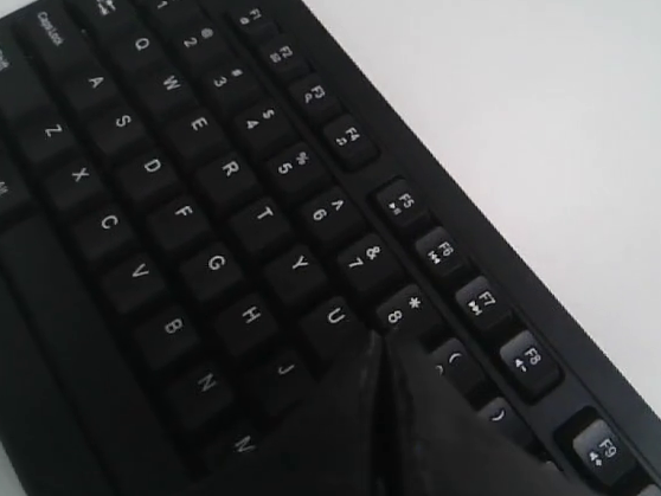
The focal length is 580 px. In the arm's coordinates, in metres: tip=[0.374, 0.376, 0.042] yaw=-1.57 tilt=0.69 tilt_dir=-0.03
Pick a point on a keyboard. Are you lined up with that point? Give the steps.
Keyboard: at (222, 210)
Going straight down, the gripper lands at: (374, 410)
Gap right in the image ≈ -0.046 m
Gap up in the image ≈ 0.056 m
Image right, in the arm's axes = (cos(yaw), sin(yaw)) = (cos(-1.57), sin(-1.57)) = (0.001, -1.000)
Image up, in the arm's axes = (-sin(yaw), cos(yaw)) = (1.000, 0.001)
Move = gap right × image right + gap up × image up = -0.046 × (0.001, -1.000) + 0.056 × (1.000, 0.001) = (0.056, 0.046) m
Goal = tip + move = (0.374, 0.376) + (0.056, 0.046) = (0.430, 0.422) m
Distance to move = √(0.056² + 0.046²) = 0.072 m
Lined up (within 0.02 m)? 0.072 ≥ 0.02, so no
